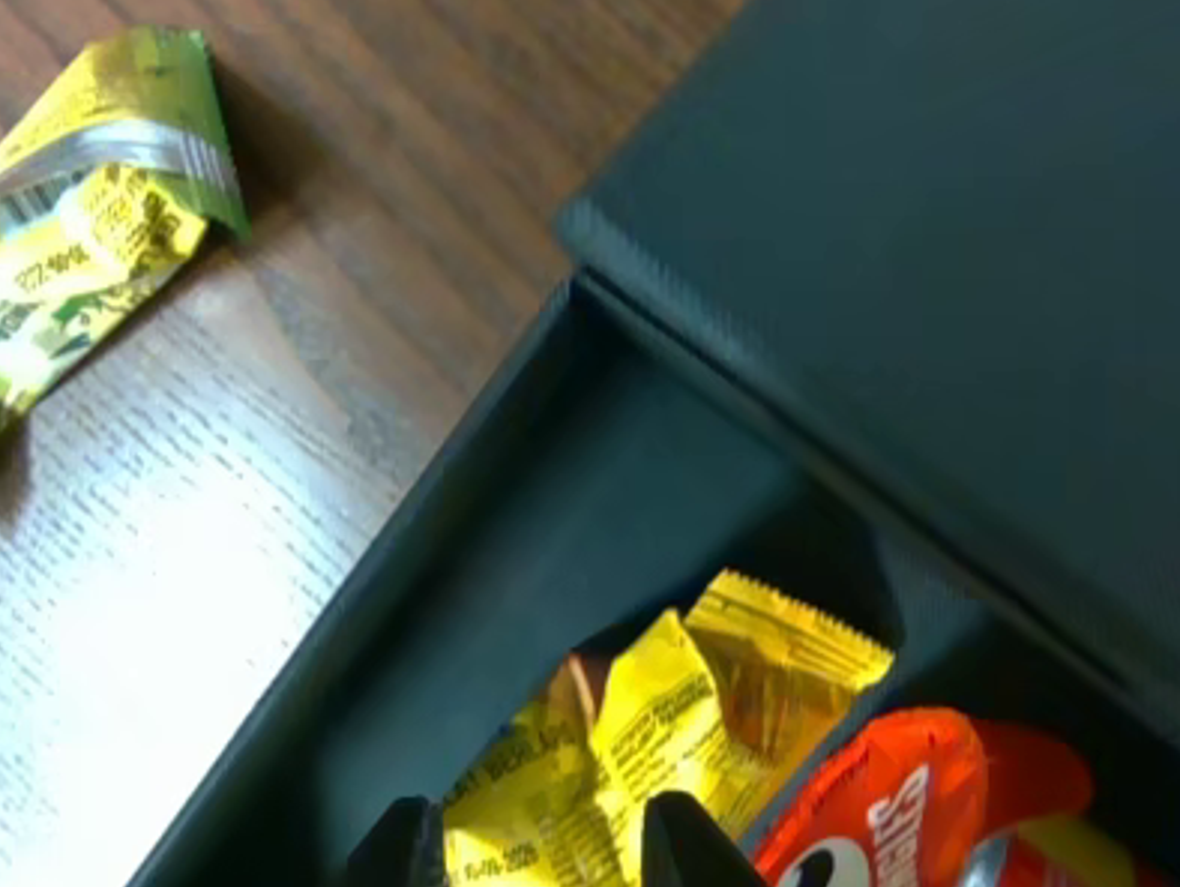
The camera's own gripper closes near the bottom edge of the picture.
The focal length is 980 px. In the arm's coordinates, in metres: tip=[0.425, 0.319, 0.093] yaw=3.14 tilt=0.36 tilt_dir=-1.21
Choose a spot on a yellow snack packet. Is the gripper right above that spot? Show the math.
Yellow snack packet: at (735, 681)
Where the gripper would land: (597, 650)
Error right in the image: about 0.024 m
Error up in the image: about 0.001 m
Image right, in the arm's axes = (cos(yaw), sin(yaw)) = (cos(3.14), sin(3.14)) = (-1.000, 0.002)
Image up, in the arm's axes = (-sin(yaw), cos(yaw)) = (-0.002, -1.000)
Move = error right * image right + error up * image up = 0.024 * (-1.000, 0.002) + 0.001 * (-0.002, -1.000) = (-0.024, -0.001) m
Target = tip + move = (0.425, 0.319) + (-0.024, -0.001) = (0.401, 0.318) m
Distance to move = sqrt((-0.024)^2 + (-0.001)^2) = 0.024 m
Lined up (within 0.02 m)? 0.024 >= 0.02, so no
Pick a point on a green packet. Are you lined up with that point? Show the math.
Green packet: at (37, 259)
Where the gripper would land: (597, 650)
Error right in the image: about -0.096 m
Error up in the image: about 0.072 m
Image right, in the arm's axes = (cos(yaw), sin(yaw)) = (cos(3.14), sin(3.14)) = (-1.000, 0.002)
Image up, in the arm's axes = (-sin(yaw), cos(yaw)) = (-0.002, -1.000)
Move = error right * image right + error up * image up = -0.096 * (-1.000, 0.002) + 0.072 * (-0.002, -1.000) = (0.096, -0.072) m
Target = tip + move = (0.425, 0.319) + (0.096, -0.072) = (0.521, 0.247) m
Distance to move = sqrt(0.096^2 + (-0.072)^2) = 0.120 m
Lined up (within 0.02 m)? 0.120 >= 0.02, so no
